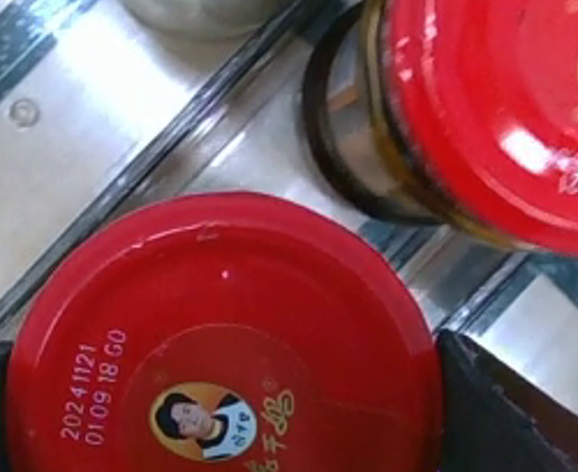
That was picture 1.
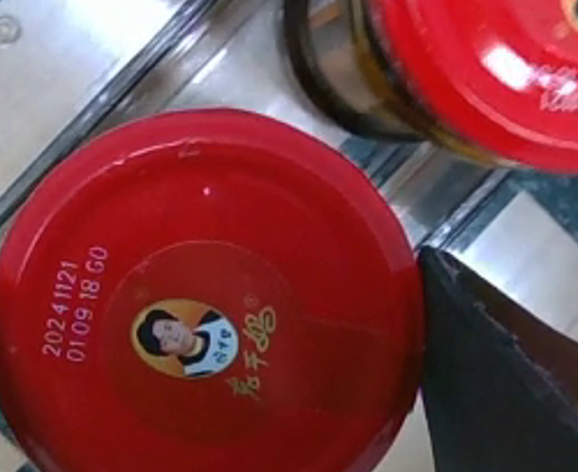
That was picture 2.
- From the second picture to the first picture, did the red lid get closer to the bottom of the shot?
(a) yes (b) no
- a
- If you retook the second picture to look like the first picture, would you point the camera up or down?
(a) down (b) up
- b
